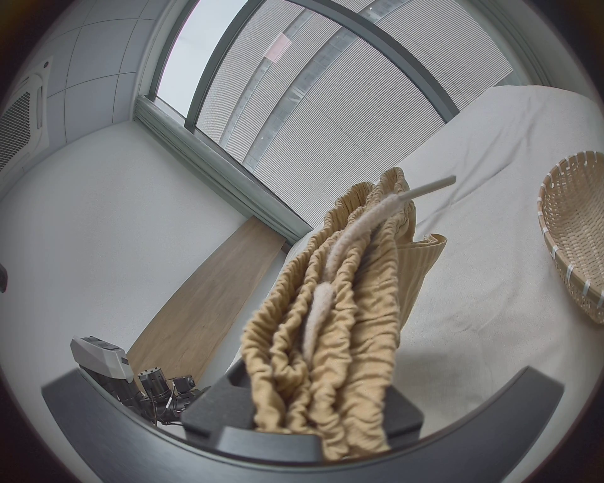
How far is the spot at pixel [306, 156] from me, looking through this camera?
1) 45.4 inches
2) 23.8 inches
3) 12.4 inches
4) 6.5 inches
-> 1) 45.4 inches
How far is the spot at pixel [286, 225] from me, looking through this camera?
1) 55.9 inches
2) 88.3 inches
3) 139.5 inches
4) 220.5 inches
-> 1) 55.9 inches
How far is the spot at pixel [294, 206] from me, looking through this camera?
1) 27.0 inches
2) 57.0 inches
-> 2) 57.0 inches
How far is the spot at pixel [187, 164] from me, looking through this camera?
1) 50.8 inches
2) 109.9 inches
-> 1) 50.8 inches
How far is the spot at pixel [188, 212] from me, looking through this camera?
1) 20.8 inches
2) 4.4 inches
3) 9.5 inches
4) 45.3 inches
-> 4) 45.3 inches
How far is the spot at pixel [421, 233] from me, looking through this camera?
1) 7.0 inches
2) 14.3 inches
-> 2) 14.3 inches
